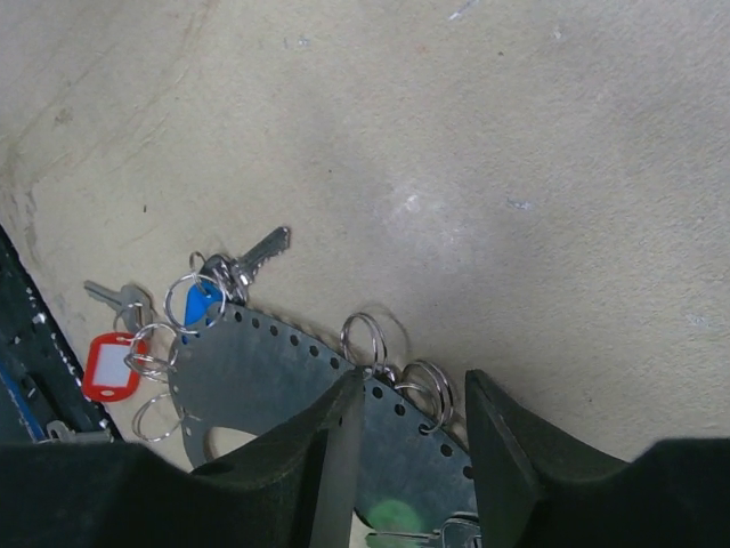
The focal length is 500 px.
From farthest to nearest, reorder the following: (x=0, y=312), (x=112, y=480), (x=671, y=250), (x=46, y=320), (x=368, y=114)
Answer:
(x=0, y=312), (x=46, y=320), (x=368, y=114), (x=671, y=250), (x=112, y=480)

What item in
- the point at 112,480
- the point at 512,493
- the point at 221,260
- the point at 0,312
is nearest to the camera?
the point at 112,480

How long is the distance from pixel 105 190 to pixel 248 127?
96 millimetres

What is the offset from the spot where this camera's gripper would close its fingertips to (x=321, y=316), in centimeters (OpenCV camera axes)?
(-3.0, -1.3, 3.4)

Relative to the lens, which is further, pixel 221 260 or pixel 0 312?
pixel 0 312

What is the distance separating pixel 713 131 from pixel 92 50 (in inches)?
9.54

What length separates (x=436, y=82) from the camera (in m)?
0.143

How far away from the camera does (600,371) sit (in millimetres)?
128

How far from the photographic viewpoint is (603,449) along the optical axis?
130 mm

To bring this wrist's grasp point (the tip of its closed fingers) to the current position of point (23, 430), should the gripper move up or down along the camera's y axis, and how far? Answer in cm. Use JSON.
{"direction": "down", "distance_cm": 6.5}

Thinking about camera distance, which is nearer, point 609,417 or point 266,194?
point 609,417

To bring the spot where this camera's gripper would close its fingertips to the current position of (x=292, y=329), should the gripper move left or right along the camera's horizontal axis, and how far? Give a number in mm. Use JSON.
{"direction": "left", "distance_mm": 41}

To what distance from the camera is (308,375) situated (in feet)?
0.598

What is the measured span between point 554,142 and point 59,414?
11.71 inches

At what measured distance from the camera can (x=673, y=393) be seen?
0.118 meters

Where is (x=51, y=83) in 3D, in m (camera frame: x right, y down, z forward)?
(-0.147, -0.090, 0.252)

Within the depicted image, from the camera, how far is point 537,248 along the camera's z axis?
0.133 m

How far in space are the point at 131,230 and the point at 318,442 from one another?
0.182 metres

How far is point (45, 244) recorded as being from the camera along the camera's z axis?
279mm

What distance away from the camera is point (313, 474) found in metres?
0.073

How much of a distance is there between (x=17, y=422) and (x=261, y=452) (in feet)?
1.000

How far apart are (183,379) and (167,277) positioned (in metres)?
0.045

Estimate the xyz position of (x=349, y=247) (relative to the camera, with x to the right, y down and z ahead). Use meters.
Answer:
(-0.005, -0.009, 0.169)

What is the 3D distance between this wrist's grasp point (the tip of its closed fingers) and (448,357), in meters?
0.013

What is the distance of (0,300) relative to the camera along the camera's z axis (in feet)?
1.018

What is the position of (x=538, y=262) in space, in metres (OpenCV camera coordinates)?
(0.048, -0.003, 0.133)

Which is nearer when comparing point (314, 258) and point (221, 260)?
point (314, 258)
